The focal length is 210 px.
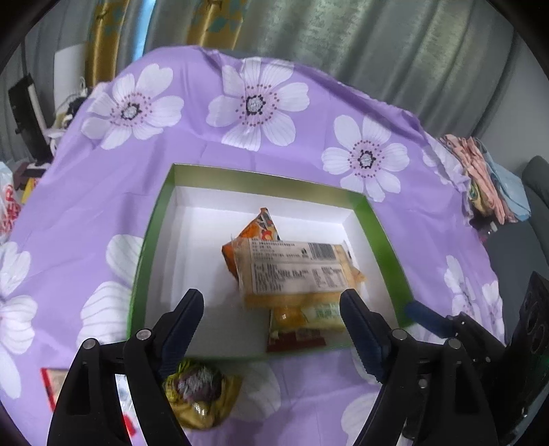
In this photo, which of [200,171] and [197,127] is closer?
[200,171]

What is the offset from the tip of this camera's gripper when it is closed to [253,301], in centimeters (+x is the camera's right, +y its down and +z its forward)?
(-1.3, 1.4, 1.8)

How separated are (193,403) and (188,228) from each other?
0.648 feet

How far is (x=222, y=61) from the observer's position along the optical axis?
30.0 centimetres

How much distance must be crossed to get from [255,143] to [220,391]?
457mm

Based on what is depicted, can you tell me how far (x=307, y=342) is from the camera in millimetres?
193

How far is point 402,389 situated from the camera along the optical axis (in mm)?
42

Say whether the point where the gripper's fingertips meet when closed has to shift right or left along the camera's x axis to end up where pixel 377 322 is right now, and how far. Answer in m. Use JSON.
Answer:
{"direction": "right", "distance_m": 0.046}

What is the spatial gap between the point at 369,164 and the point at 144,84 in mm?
576

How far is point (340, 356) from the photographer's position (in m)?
0.199

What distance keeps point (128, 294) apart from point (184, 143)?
0.306 m

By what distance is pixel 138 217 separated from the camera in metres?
0.232

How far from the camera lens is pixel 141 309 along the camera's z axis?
13.0 centimetres

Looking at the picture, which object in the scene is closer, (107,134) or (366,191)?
(107,134)

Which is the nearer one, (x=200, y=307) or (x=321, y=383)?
(x=200, y=307)

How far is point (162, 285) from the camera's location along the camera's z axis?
0.639ft

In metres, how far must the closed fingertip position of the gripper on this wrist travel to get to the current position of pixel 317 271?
0.057

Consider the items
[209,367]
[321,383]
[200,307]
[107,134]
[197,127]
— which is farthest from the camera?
[197,127]

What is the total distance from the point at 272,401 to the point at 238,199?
0.238 m

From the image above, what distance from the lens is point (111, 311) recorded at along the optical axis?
152 mm

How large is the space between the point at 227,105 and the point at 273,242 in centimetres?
35.0

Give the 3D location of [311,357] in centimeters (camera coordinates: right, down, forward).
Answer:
(4.1, 12.9, 19.2)

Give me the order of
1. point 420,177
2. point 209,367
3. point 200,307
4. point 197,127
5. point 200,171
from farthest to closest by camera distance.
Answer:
point 420,177 → point 197,127 → point 200,171 → point 209,367 → point 200,307

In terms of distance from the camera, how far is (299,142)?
0.448 meters

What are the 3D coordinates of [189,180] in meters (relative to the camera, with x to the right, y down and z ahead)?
(-0.100, -0.065, 0.235)

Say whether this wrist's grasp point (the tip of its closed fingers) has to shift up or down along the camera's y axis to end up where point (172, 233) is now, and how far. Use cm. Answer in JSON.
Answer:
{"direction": "up", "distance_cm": 3.7}

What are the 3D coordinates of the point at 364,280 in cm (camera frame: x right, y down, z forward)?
(13.0, 6.5, 27.5)
